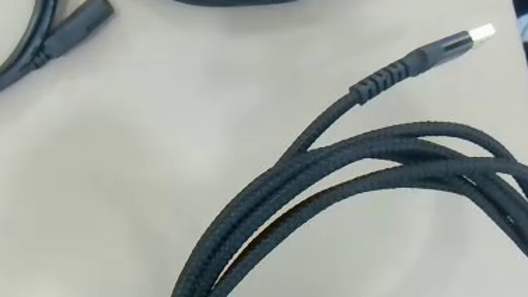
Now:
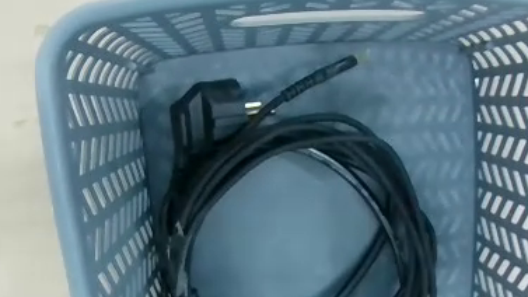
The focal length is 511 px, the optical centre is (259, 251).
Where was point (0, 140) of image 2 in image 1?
out of view
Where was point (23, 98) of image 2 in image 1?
out of view
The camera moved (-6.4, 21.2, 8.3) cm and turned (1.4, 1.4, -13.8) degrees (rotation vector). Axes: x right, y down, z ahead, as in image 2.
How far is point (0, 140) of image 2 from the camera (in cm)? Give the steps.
Match in image 1: out of view, so can't triangulate
Depth: about 28.7 cm
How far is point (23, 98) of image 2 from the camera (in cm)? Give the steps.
Match in image 1: out of view, so can't triangulate
Depth: about 28.0 cm
